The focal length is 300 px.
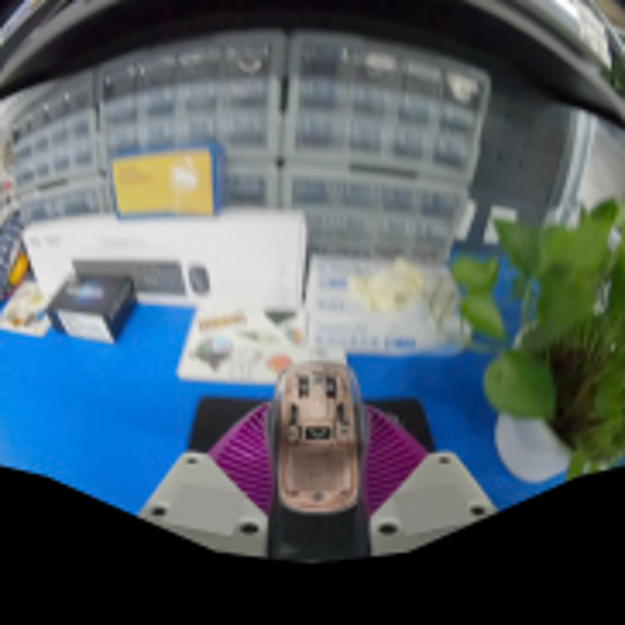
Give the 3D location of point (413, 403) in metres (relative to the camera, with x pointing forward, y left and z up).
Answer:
(0.334, -0.120, -0.110)

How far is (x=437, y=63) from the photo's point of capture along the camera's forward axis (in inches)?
10.19

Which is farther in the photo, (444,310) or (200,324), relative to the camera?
(200,324)

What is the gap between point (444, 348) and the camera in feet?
1.279

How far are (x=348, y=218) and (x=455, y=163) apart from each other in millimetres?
185

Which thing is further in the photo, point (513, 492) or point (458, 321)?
point (458, 321)

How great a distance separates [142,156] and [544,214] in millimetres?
859

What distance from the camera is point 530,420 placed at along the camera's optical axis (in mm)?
200

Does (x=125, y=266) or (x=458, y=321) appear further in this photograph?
(x=125, y=266)

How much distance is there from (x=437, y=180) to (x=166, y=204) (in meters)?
0.379

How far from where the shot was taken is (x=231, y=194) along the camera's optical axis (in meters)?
0.390

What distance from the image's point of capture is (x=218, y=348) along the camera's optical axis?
14.93 inches

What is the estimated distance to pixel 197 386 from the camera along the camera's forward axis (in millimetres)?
334

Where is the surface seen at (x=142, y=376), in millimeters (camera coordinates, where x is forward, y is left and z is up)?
(333, 215, -84)

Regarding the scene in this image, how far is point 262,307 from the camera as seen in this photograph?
43.9 centimetres

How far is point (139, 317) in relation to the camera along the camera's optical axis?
409mm

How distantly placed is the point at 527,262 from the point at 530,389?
0.118 meters

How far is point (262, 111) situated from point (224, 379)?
1.113 feet

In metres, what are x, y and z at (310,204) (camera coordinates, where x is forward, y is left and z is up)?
(0.408, 0.003, 0.153)

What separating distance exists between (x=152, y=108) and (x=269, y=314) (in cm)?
35.1

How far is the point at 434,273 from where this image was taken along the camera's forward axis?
433 millimetres
